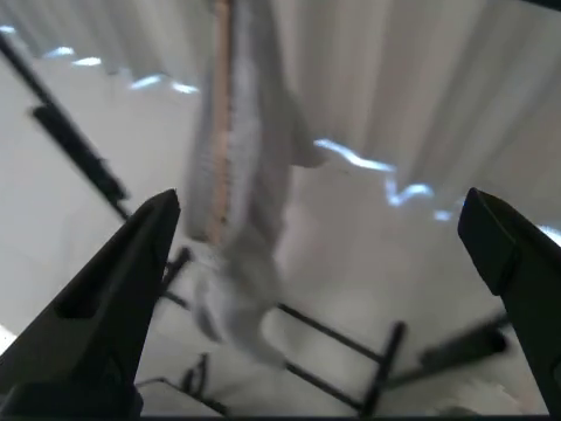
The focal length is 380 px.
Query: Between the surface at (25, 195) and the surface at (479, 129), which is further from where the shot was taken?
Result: The farther one is the surface at (25, 195).
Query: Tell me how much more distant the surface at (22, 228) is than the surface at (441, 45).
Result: The surface at (22, 228) is 0.45m farther back.
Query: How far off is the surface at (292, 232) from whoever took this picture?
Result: It's about 1.31m away.
